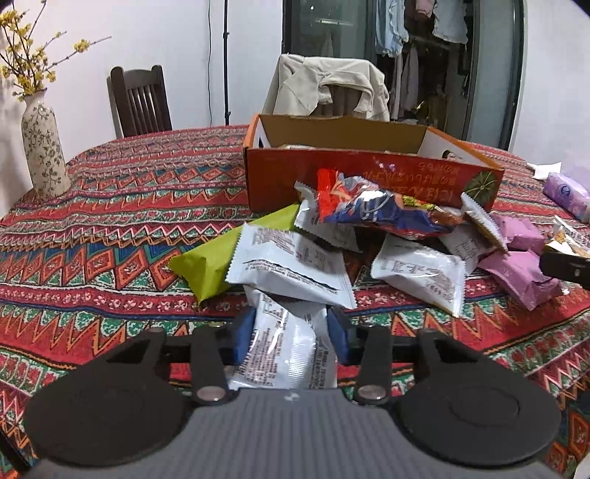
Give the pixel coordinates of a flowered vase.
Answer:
[44, 147]

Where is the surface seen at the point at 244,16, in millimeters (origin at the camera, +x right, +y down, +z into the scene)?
(-312, -1483, 1302)

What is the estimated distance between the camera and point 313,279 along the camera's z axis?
180mm

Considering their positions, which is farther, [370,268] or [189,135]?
[189,135]

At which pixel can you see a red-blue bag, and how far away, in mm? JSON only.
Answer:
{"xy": [372, 210], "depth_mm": 186}

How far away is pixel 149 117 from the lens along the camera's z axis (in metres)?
0.876

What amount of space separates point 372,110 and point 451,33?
230.6cm

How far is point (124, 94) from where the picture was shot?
25.17 inches

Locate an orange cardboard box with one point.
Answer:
(368, 177)

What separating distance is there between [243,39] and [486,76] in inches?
83.20

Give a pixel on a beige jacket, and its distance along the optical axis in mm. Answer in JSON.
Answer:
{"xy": [328, 86], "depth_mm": 1080}

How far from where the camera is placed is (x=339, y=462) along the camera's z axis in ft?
0.125

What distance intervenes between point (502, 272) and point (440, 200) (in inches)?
4.98

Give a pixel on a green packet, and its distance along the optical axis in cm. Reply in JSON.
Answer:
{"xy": [207, 261], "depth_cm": 18.4}

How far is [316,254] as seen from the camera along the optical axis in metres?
0.203

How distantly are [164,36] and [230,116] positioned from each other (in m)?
0.825

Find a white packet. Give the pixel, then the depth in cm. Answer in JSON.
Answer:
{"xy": [284, 346], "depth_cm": 12.7}

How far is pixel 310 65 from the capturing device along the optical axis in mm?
1017

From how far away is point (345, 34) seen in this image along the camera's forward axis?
1610 mm

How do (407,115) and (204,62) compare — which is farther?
(407,115)

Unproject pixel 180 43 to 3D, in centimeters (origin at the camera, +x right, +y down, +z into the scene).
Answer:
(-57.3, -103.0, 103.4)

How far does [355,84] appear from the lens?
1049mm

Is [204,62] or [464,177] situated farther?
[204,62]
